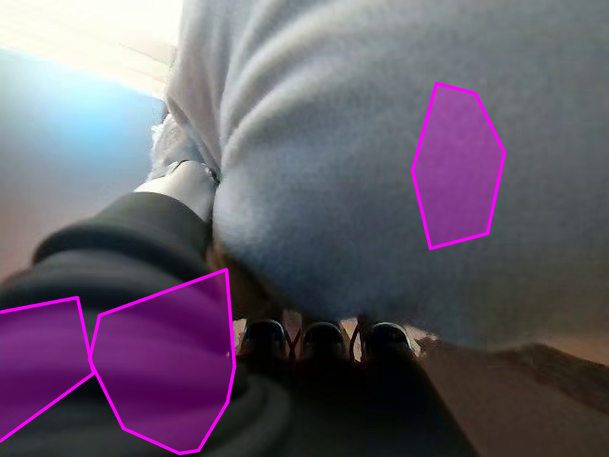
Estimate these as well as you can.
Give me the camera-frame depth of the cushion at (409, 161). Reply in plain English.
In this image, the depth of the cushion at (409, 161) is roughly 58 mm.
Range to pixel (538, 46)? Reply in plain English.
The scene depth at pixel (538, 46) is 48 mm.
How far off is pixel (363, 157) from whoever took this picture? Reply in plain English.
The estimated depth of pixel (363, 157) from the camera is 60 mm.
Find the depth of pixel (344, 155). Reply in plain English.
Pixel (344, 155) sits 62 mm from the camera.
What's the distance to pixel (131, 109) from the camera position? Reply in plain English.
By my estimate, pixel (131, 109) is 654 mm from the camera.
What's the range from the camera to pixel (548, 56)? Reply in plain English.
Along the camera's viewing axis, pixel (548, 56) is 48 mm out.
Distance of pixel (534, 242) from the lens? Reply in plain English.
The distance from the camera to pixel (534, 242) is 53 mm.
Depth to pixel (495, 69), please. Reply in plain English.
Looking through the camera, pixel (495, 69) is about 51 mm away.
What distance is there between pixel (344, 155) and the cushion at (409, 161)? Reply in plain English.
The distance of pixel (344, 155) from the cushion at (409, 161) is about 12 mm.
